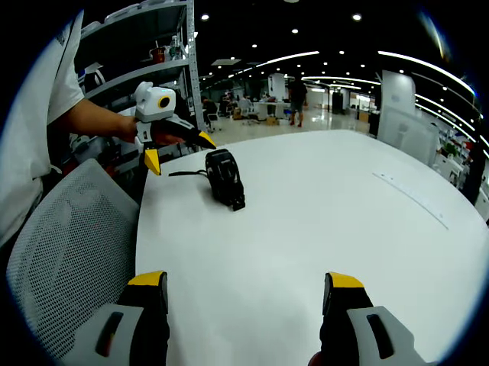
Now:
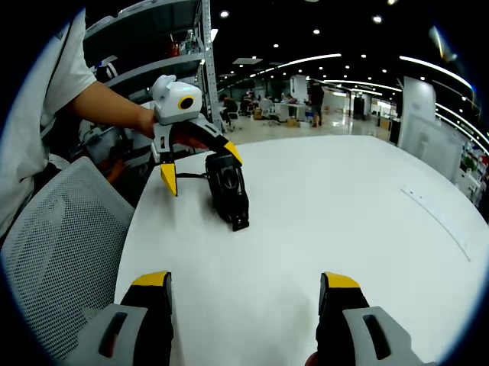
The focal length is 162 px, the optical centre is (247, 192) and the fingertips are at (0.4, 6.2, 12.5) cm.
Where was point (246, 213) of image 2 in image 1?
[242, 196]
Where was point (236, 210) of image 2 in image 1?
[235, 194]
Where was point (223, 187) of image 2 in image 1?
[223, 176]
